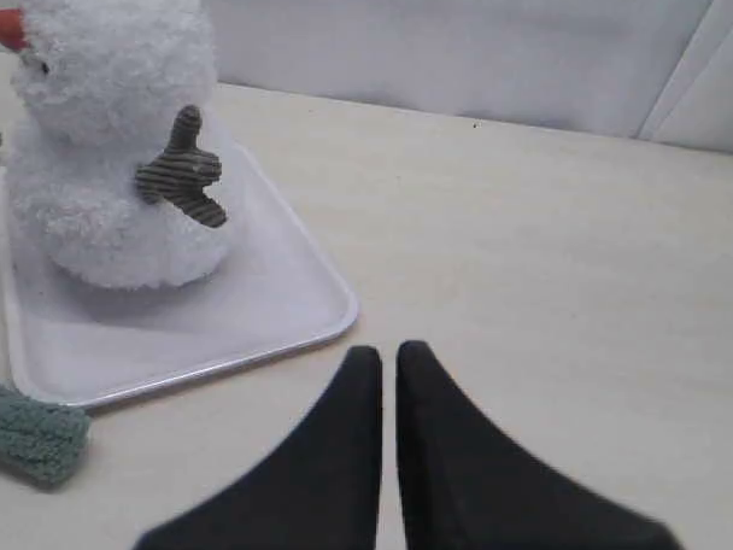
Q: From where this photo was taken, how far away is the snowman @ 116,153?
A) 31 cm
B) 47 cm
C) 71 cm
A: A
Q: Depth of the spot at 251,408 from the viewer?
A) 16 cm
B) 33 cm
A: B
Q: how far is it the spot at 610,65 to the spot at 188,322
A) 55 cm
B) 27 cm
A: A
Q: Camera-to-spot at 188,322 range?
A) 37 cm
B) 10 cm
C) 19 cm
D) 5 cm
A: A
Q: Tell me the distance from the viewpoint to the spot at 297,409.
A) 72 cm
B) 49 cm
C) 23 cm
D) 33 cm
A: D
Q: Give me the depth of the spot at 715,4.
A) 17 cm
B) 62 cm
C) 33 cm
A: B
Q: Give me the range from the camera to the spot at 508,385.
A) 37 cm
B) 60 cm
A: A
Q: How much is the distance from the snowman @ 116,153 to the spot at 154,340?
A) 6 cm
B) 2 cm
C) 11 cm
D) 3 cm
A: C
